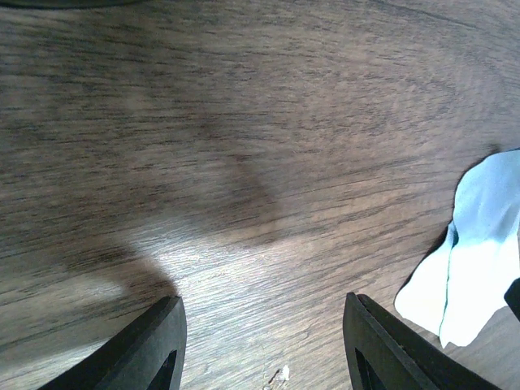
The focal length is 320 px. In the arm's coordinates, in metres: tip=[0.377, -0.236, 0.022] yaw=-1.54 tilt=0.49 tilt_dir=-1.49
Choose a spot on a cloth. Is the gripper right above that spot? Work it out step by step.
Cloth: pixel (456, 288)
Going straight down, the gripper lands at: (244, 286)
Gap right in the picture ≈ 0.137 m
Gap up in the picture ≈ -0.057 m
Picture right, in the arm's axes = (cos(yaw), sin(yaw)) = (cos(-1.54), sin(-1.54)) = (0.031, -1.000)
Picture up, in the arm's axes = (-sin(yaw), cos(yaw)) = (1.000, 0.031)
Move = gap right × picture right + gap up × picture up = 0.137 × (0.031, -1.000) + (-0.057) × (1.000, 0.031) = (-0.053, -0.139) m
Target = tip + move = (0.377, -0.236) + (-0.053, -0.139) = (0.324, -0.375) m
Length of the move = √((-0.053)² + (-0.139)²) = 0.149 m
Lined up (within 0.02 m)? 0.149 ≥ 0.02, so no
